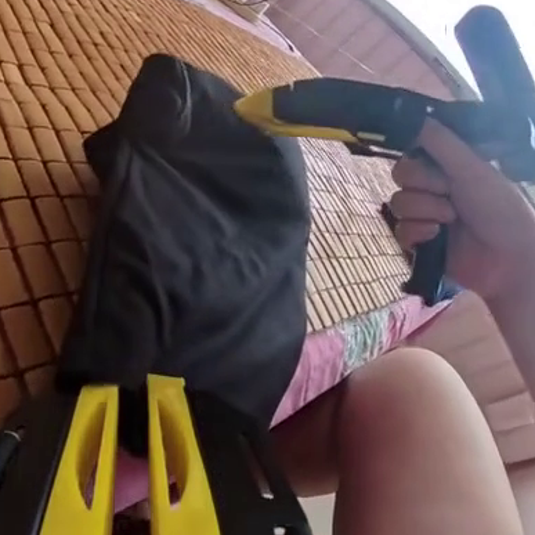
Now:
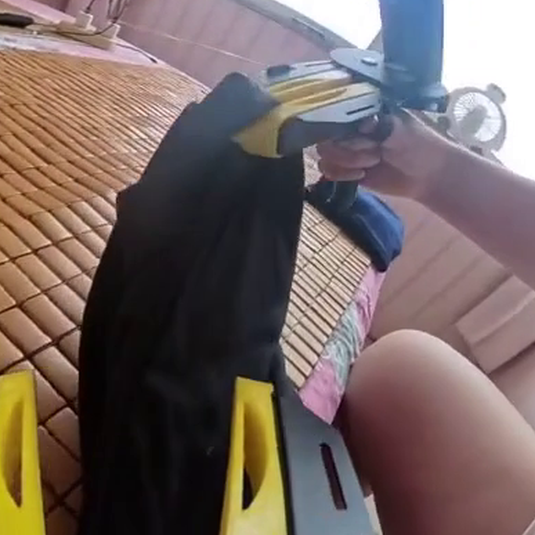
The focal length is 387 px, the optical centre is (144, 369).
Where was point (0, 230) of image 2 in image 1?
[100, 111]
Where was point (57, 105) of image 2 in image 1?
[186, 47]
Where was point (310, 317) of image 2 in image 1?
[339, 293]
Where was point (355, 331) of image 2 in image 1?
[379, 332]
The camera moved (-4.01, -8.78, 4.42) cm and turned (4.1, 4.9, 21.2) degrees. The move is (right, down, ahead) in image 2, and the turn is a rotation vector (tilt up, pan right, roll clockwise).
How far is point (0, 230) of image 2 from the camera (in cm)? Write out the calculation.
Same point in image 1: (100, 111)
Lens distortion: too large to triangulate
Depth ≈ 35.8 cm
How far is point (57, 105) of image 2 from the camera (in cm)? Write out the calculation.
Same point in image 1: (186, 47)
Lens distortion: too large to triangulate
Depth ≈ 61.3 cm
